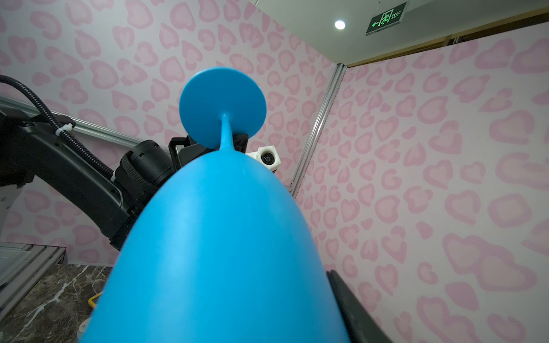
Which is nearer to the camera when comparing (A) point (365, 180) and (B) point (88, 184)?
(B) point (88, 184)

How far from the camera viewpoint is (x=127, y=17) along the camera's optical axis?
552 mm

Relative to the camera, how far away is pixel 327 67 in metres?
0.813

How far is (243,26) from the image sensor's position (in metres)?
0.666

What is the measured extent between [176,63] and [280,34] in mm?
387

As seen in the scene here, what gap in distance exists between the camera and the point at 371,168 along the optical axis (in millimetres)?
600

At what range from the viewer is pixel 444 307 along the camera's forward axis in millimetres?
376

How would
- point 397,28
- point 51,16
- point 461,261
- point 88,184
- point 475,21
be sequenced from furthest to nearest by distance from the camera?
point 397,28
point 475,21
point 51,16
point 461,261
point 88,184

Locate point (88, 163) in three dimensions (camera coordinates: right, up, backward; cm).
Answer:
(-26.6, 1.2, -27.7)

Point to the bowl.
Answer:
[223,237]

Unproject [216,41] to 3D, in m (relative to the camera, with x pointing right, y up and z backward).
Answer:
(-0.189, 0.411, -0.649)

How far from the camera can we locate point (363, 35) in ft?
6.787

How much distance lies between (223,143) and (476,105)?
22.75 inches

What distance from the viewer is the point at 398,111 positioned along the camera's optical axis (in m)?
0.574

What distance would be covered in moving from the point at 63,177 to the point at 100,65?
0.465m

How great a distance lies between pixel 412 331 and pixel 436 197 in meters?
0.275

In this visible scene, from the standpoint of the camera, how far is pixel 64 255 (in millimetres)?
623

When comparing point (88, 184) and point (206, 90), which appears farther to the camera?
point (88, 184)
